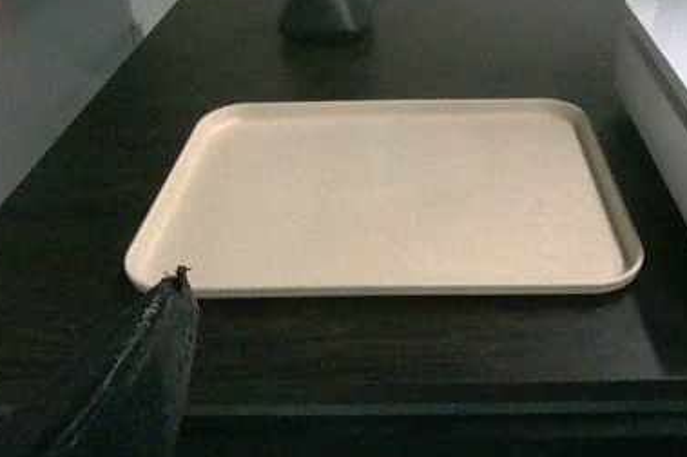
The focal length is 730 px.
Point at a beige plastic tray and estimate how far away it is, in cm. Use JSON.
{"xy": [332, 196], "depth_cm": 49.8}
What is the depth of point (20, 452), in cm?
6.8
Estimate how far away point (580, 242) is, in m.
0.446
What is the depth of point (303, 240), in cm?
45.6
